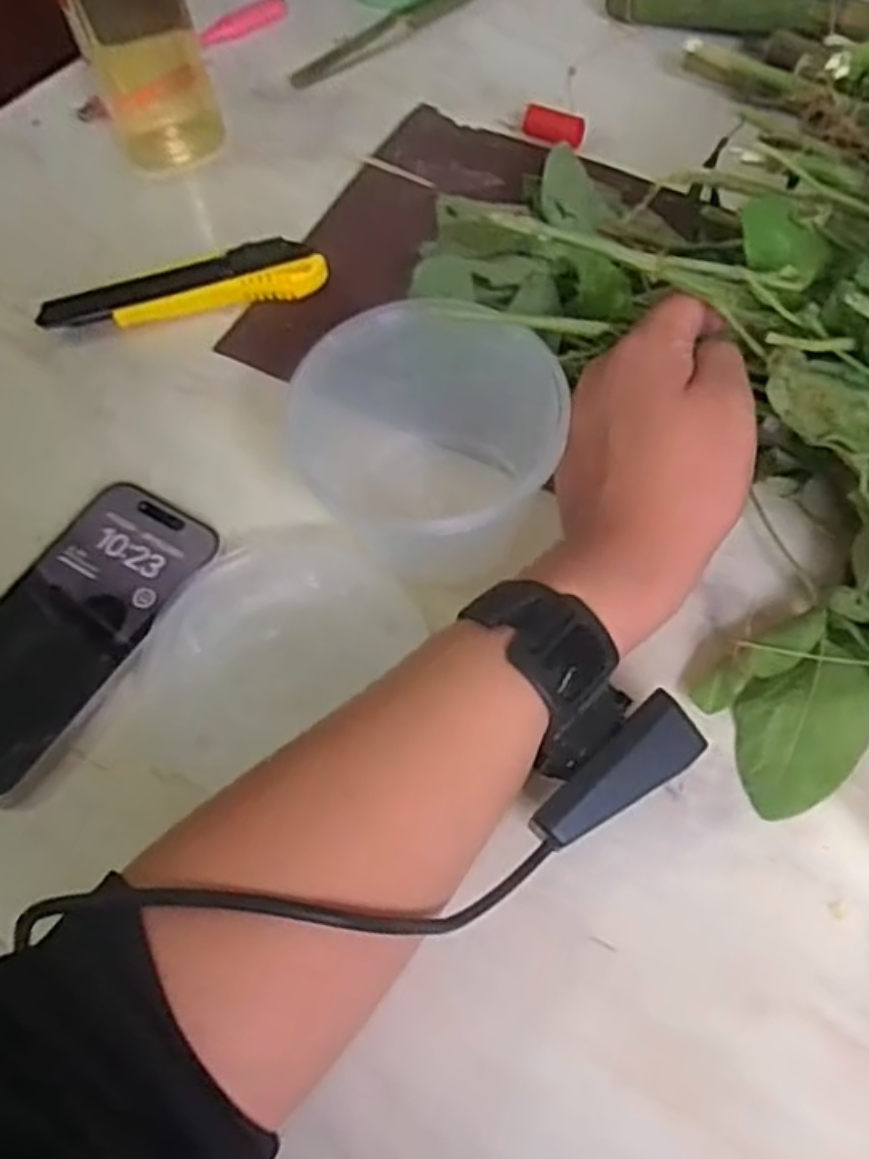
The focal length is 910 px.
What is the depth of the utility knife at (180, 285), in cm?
48.2
